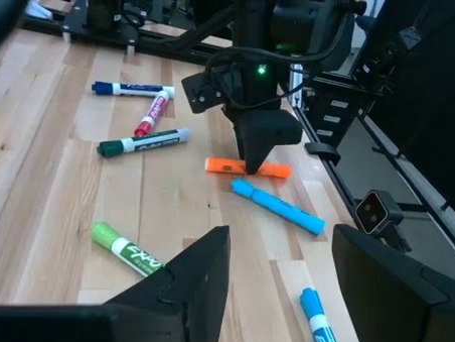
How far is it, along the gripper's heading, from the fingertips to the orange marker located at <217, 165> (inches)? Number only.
12.2
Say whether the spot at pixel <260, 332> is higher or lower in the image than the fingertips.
lower
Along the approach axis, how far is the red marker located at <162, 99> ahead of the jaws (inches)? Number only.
16.2
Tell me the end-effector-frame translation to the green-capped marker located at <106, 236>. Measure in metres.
0.145 left / 0.089 down / 0.163 forward
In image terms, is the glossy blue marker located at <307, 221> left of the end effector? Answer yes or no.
no
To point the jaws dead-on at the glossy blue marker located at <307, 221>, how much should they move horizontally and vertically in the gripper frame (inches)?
2.0 right / 4.7 down
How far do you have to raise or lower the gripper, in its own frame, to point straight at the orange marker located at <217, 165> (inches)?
2.6 down
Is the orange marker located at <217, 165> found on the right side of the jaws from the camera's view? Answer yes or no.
no
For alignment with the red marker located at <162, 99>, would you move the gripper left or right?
left
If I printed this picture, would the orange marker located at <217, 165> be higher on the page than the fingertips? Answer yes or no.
yes
